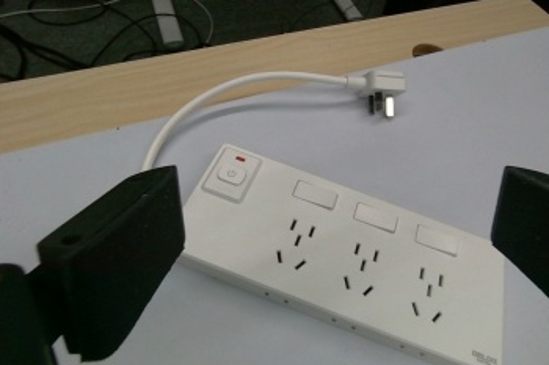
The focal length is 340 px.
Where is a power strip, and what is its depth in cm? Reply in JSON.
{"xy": [328, 251], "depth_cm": 21.5}
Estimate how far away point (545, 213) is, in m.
0.081
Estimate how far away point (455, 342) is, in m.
0.196
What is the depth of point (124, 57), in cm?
117.7
